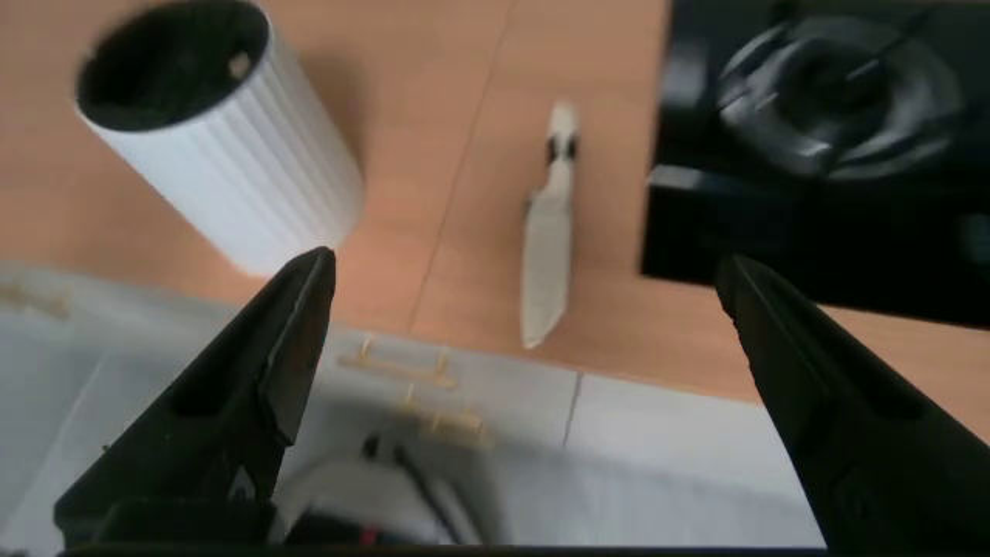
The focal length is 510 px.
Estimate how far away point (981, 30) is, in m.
0.509
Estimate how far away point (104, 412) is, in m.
1.292
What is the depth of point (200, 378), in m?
0.083
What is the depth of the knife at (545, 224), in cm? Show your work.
Actual size ≈ 4.1 cm
Edges: (527, 223), (572, 226)
Size in pixels = √((572 - 527)² + (226 - 223)²) = 45 px
Distance = focal length × actual size / size in pixels = 510 × 4.1 / 45 = 46.5 cm
